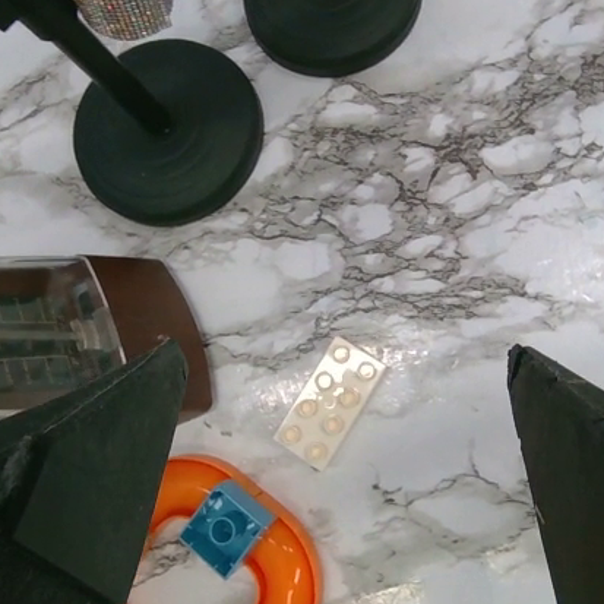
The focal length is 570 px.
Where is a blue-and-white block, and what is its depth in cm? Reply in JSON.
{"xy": [230, 521], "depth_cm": 27.4}
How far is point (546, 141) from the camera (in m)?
0.33
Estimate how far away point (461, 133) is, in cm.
33.1
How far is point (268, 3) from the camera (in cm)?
33.9
